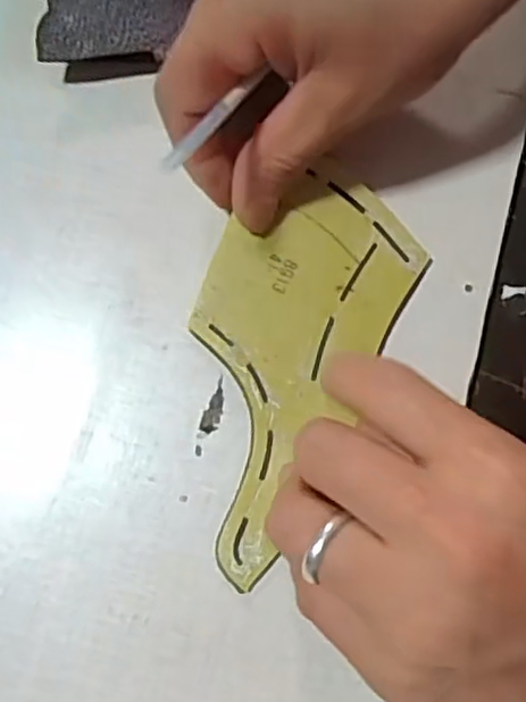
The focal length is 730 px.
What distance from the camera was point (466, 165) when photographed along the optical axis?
10.81 inches

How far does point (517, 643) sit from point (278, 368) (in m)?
0.121

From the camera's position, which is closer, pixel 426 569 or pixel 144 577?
pixel 426 569

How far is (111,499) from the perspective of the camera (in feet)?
0.852

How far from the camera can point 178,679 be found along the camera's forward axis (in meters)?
0.245

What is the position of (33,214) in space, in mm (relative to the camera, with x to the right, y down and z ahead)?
(-87, -52, 282)

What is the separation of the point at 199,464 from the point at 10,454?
68mm

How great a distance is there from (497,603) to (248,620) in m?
0.100

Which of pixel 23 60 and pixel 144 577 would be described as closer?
pixel 144 577

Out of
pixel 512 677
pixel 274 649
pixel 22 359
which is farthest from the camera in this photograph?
pixel 22 359

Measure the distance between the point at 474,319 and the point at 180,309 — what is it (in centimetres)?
10.8

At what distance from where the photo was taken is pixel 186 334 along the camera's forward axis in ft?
0.879

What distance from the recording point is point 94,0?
27.5cm

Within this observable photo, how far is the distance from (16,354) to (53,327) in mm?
17

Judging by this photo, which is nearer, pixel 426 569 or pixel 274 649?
pixel 426 569

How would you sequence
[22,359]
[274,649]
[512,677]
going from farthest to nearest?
1. [22,359]
2. [274,649]
3. [512,677]

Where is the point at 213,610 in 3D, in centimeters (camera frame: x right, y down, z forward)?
(-1.7, 8.8, 24.9)

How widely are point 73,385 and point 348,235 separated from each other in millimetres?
114

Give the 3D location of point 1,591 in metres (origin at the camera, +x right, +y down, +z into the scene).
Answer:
(-0.089, 0.082, 0.253)

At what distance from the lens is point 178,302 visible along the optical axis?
271 millimetres

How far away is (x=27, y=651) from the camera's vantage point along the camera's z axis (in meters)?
0.248

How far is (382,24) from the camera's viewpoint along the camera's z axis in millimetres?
209

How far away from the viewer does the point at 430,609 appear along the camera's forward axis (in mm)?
178
